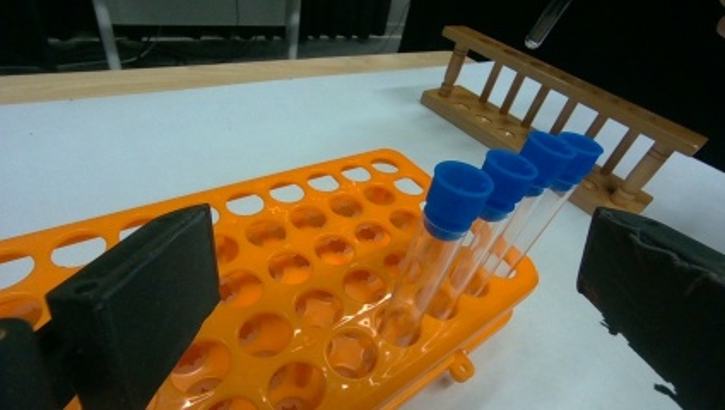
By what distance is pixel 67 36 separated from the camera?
164.4cm

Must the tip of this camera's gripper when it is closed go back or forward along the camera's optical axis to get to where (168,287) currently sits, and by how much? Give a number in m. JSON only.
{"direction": "back", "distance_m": 0.046}

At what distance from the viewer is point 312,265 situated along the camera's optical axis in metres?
0.159

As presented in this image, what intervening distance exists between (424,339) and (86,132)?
0.284 metres

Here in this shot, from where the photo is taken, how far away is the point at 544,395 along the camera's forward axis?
7.39 inches

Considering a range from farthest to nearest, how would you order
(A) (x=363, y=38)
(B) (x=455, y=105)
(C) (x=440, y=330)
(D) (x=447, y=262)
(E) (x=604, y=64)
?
1. (A) (x=363, y=38)
2. (E) (x=604, y=64)
3. (B) (x=455, y=105)
4. (C) (x=440, y=330)
5. (D) (x=447, y=262)

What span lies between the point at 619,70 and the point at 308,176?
961mm

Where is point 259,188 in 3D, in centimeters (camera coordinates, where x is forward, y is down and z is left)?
(18.9, -0.9, 5.3)

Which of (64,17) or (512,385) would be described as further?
(64,17)

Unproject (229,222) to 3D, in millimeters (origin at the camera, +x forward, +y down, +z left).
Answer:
(168, 8, 60)

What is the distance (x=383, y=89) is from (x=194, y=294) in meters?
0.400

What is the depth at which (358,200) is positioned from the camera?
198 mm

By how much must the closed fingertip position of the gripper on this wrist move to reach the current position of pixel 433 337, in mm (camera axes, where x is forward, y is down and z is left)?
(29, 43, -18)

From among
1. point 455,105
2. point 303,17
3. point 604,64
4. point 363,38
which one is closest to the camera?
point 455,105

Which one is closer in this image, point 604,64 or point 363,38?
point 604,64

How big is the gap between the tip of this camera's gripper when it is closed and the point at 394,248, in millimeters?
64

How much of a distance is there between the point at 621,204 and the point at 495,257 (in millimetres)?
236

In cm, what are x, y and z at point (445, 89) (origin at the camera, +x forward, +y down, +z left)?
(41.2, -12.9, -9.2)

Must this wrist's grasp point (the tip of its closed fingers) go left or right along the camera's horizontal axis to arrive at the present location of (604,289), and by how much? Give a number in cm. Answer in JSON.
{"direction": "right", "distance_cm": 4.2}

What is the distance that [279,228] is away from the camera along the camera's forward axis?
17.4 centimetres

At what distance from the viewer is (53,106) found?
289mm

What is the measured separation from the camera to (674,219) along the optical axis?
34.5 cm

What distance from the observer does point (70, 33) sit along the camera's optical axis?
1.648m

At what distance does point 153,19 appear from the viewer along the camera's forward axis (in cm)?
144.3

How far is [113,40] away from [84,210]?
150.9 centimetres

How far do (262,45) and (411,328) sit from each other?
2277mm

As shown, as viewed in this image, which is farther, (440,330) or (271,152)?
(271,152)
